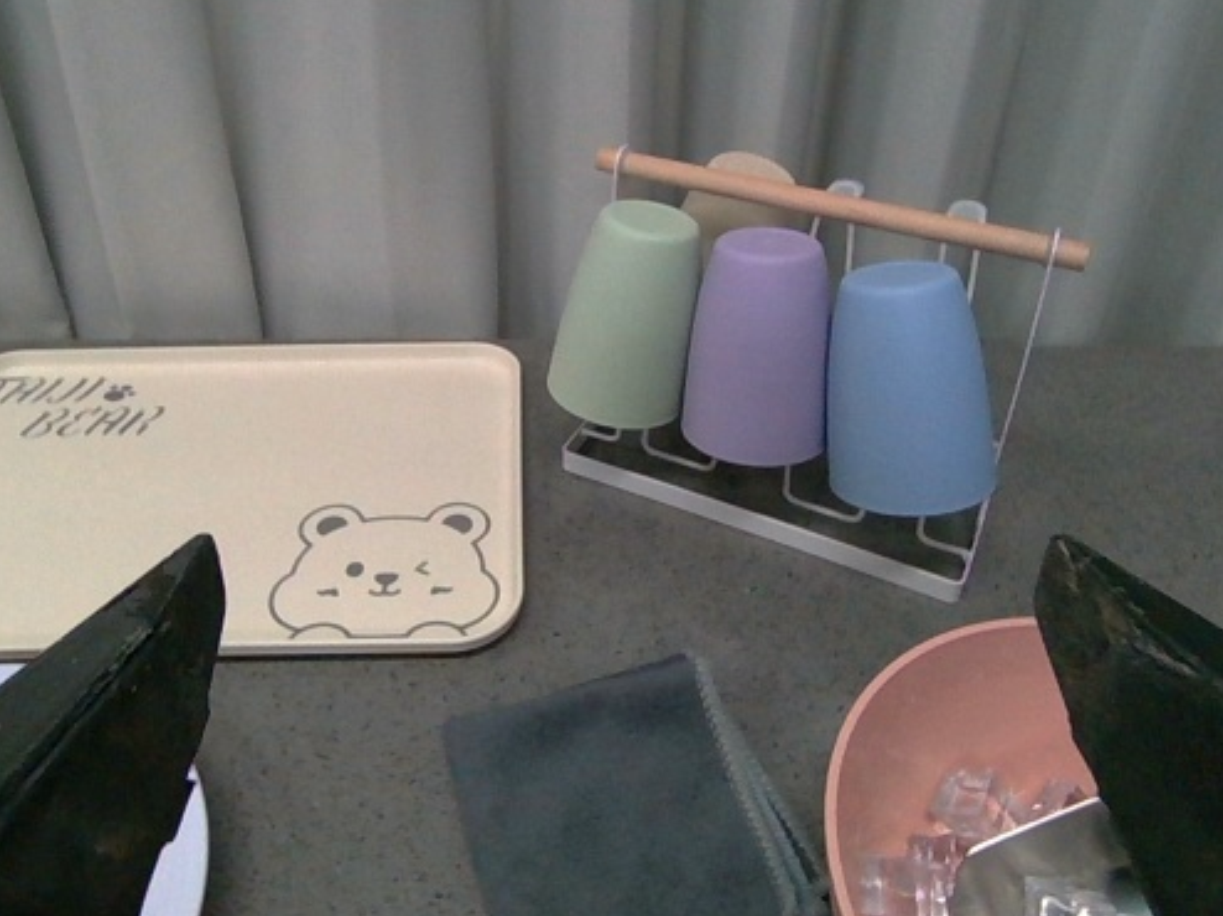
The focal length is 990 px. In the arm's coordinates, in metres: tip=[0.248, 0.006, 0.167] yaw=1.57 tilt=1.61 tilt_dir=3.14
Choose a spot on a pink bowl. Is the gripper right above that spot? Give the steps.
Pink bowl: pixel (907, 716)
Spot straight below the gripper: below the image
Gap right in the image ~ 0.120 m
Gap up in the image ~ 0.168 m
Image right, in the arm's axes = (cos(yaw), sin(yaw)) = (cos(1.57), sin(1.57)) = (0.001, 1.000)
Image up, in the arm's axes = (-sin(yaw), cos(yaw)) = (-1.000, 0.001)
Move = gap right * image right + gap up * image up = 0.120 * (0.001, 1.000) + 0.168 * (-1.000, 0.001) = (-0.168, 0.120) m
New position = tip + move = (0.248, 0.006) + (-0.168, 0.120) = (0.080, 0.126) m
Length of the move = sqrt((-0.168)**2 + 0.120**2) = 0.206 m
Lined up (within 0.02 m)? 0.206 >= 0.02, so no
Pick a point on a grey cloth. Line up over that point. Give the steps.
Grey cloth: pixel (615, 795)
Spot straight below the gripper: below the image
Gap right in the image ~ 0.018 m
Gap up in the image ~ 0.187 m
Image right, in the arm's axes = (cos(yaw), sin(yaw)) = (cos(1.57), sin(1.57)) = (0.001, 1.000)
Image up, in the arm's axes = (-sin(yaw), cos(yaw)) = (-1.000, 0.001)
Move = gap right * image right + gap up * image up = 0.018 * (0.001, 1.000) + 0.187 * (-1.000, 0.001) = (-0.187, 0.018) m
New position = tip + move = (0.248, 0.006) + (-0.187, 0.018) = (0.061, 0.024) m
Length of the move = sqrt((-0.187)**2 + 0.018**2) = 0.188 m
Lined up to begin with (within 0.02 m)? 0.188 >= 0.02, so no
